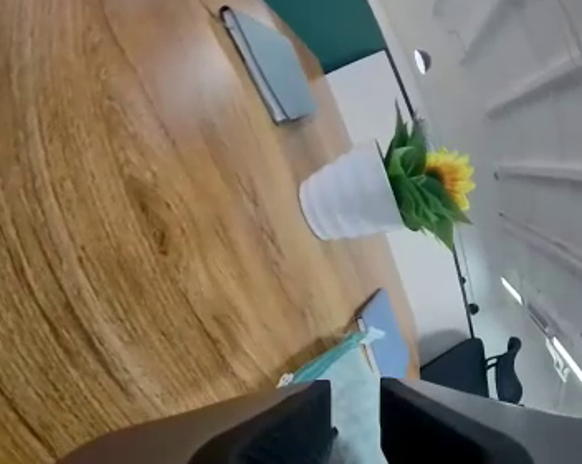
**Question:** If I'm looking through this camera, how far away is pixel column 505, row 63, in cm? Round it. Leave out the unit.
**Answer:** 279

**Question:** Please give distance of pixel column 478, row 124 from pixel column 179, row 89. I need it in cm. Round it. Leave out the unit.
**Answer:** 587

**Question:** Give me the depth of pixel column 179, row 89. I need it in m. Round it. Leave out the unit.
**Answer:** 0.16

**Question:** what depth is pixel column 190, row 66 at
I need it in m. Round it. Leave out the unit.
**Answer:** 0.18

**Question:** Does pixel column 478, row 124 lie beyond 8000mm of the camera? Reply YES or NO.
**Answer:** NO

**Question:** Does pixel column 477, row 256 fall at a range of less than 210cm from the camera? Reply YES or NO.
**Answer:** NO

